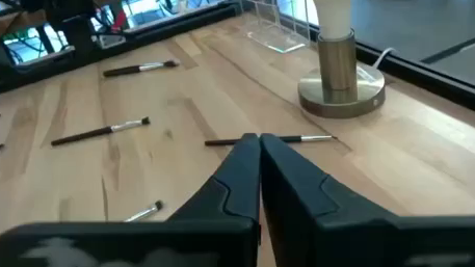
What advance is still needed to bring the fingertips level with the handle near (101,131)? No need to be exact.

Something like 30 cm.

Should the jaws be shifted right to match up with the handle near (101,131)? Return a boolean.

False

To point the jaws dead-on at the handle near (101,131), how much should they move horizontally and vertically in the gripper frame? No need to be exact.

Move 18 cm to the left and 15 cm down.

